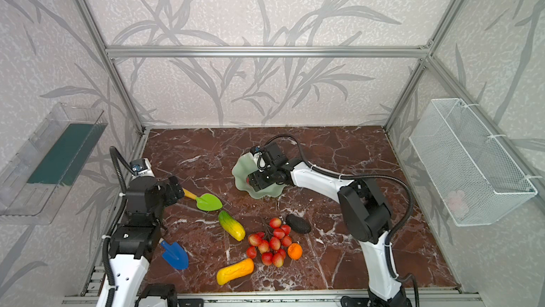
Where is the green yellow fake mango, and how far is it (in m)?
(232, 227), 0.882 m
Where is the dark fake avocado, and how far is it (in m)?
(299, 224), 0.883 m
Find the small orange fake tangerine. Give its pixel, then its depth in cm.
(295, 251), 83.5 cm
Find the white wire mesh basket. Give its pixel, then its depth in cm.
(486, 190), 61.3 cm
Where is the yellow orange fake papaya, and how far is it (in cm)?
(232, 272), 79.2 cm
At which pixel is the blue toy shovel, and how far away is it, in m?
(174, 253), 0.857 m
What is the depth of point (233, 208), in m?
0.973
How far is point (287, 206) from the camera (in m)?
0.979
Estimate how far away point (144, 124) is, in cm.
125.2
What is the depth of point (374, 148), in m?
1.172
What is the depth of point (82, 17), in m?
0.844
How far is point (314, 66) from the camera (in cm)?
104.6
